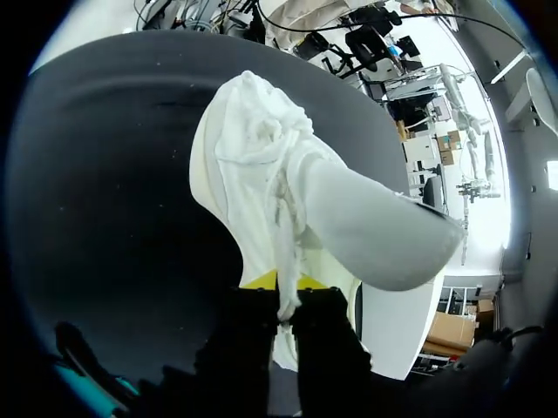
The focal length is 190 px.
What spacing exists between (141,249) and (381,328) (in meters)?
0.406

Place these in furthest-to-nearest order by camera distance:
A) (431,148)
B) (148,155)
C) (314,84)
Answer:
(431,148) > (314,84) > (148,155)

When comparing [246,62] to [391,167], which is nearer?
[246,62]

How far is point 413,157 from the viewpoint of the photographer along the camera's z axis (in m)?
2.823

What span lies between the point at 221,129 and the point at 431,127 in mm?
4601

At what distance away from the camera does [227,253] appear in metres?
0.166

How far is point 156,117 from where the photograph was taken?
0.128 m

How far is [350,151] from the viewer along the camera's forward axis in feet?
0.994

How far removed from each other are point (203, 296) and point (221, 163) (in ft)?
0.402

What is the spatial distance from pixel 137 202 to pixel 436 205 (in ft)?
5.426

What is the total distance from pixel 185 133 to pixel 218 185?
0.225ft

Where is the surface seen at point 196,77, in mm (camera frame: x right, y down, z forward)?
(-96, -141, 150)

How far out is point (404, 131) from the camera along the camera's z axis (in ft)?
7.536

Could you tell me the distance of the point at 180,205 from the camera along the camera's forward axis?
0.143m

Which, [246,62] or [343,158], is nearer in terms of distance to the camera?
[246,62]

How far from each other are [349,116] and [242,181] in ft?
0.953

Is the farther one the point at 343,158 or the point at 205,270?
the point at 343,158

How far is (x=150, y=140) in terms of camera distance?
126mm

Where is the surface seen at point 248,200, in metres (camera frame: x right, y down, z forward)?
(-0.026, -0.003, 0.133)

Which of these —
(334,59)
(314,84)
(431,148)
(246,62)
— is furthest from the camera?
(431,148)

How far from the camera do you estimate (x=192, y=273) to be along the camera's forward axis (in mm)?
143

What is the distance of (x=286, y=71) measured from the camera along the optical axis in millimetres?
228

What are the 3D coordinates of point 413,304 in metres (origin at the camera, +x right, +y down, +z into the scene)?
(0.214, 0.164, 0.211)
